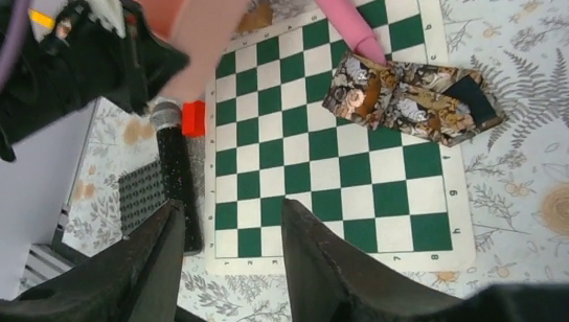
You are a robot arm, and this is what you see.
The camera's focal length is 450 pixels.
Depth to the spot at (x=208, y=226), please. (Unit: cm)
61.8 cm
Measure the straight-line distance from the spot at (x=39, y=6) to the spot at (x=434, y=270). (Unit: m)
0.777 m
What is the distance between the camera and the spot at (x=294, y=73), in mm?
594 mm
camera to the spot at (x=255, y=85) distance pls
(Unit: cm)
62.4 cm
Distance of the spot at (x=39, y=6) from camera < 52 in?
yep
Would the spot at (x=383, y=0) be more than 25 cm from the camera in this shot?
yep
